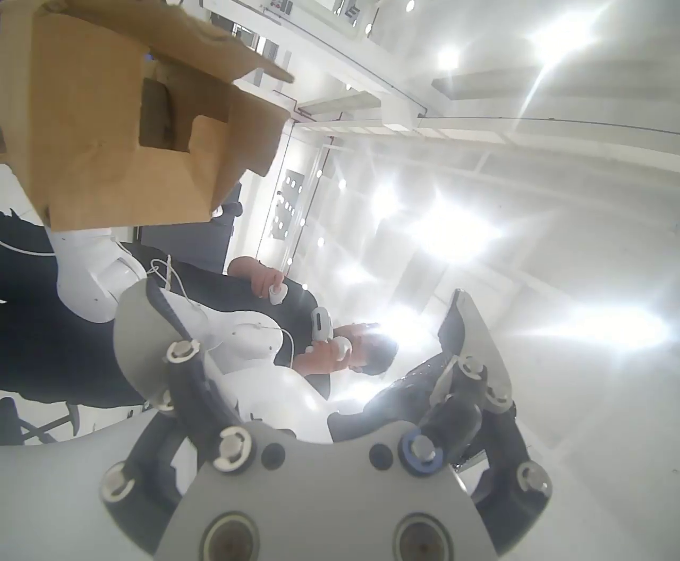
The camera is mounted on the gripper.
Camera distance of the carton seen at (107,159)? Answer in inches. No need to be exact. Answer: Seen from the camera, the carton seen at (107,159) lies at a depth of 4 in.
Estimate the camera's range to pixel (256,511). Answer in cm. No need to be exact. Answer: Pixel (256,511) has a depth from the camera of 5 cm.
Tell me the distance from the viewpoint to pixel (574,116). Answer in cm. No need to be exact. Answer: Seen from the camera, pixel (574,116) lies at a depth of 309 cm.
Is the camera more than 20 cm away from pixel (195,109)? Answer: no
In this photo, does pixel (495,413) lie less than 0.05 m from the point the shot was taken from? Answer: no
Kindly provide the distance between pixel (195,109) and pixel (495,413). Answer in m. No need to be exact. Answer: From pixel (195,109) to pixel (495,413) it is 0.18 m.
